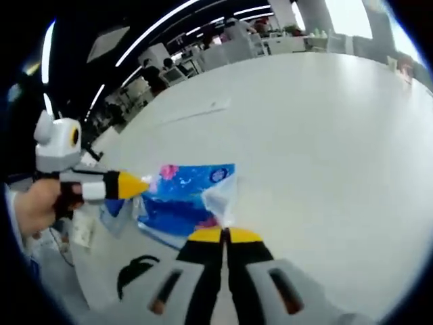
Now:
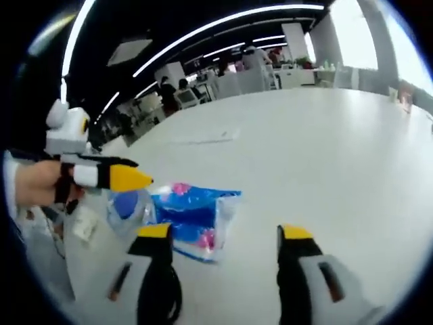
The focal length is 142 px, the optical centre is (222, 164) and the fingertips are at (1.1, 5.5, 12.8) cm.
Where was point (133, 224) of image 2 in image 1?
[124, 219]
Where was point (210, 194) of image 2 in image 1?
[200, 174]
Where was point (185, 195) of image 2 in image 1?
[173, 179]
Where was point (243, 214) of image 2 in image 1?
[241, 193]
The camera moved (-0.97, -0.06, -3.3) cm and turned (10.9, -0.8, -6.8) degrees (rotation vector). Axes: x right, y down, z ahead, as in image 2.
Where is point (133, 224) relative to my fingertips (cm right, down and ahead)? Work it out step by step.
Same point in image 1: (124, 219)
Lens distortion: too large to triangulate
Depth: about 21.8 cm
Right of the camera: about -17.3 cm
Down from the camera: about 11.6 cm
Offset = (right, down, depth) - fingertips = (-17.3, 11.6, 21.8) - (1.1, 5.5, 12.8) = (-18.4, 6.1, 9.0) cm
If I closed now, would that point be between the fingertips? no
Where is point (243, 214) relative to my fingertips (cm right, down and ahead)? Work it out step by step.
Same point in image 1: (241, 193)
Lens distortion: too large to triangulate
Depth: about 17.6 cm
Right of the camera: about 2.7 cm
Down from the camera: about 6.6 cm
Offset = (right, down, depth) - fingertips = (2.7, 6.6, 17.6) - (1.1, 5.5, 12.8) = (1.6, 1.1, 4.8) cm
If I closed now, would that point be between the fingertips? no
